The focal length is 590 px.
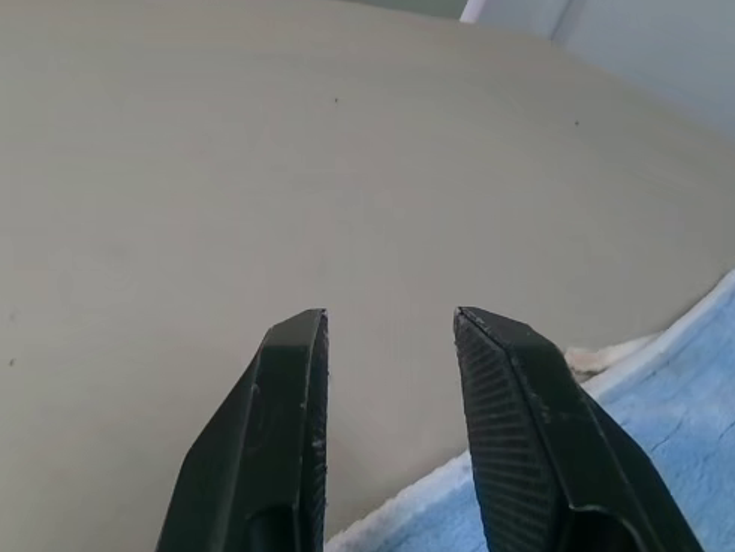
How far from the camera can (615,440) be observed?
67 mm

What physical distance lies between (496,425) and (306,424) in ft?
0.09

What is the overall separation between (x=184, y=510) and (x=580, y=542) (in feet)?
0.14

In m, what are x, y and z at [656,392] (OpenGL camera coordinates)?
(0.122, -0.049, -0.254)

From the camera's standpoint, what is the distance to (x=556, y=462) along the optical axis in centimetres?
6.3

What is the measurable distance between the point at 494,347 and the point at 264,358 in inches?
1.22

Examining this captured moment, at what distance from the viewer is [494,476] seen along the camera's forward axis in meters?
0.08

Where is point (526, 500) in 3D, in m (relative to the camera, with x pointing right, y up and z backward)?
(0.018, -0.026, -0.068)

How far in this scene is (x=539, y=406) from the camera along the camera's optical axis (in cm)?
6.9

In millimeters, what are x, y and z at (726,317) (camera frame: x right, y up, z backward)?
(193, -23, -325)

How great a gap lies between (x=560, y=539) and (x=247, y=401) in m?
0.04

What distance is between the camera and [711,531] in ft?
0.66

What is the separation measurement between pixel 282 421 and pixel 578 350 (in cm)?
22.9

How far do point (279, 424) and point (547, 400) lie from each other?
0.03 metres

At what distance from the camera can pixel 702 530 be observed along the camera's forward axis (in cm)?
19.9

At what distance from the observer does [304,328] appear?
87 mm

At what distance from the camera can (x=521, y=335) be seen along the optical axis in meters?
0.08

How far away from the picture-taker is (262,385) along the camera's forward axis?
7.2 cm
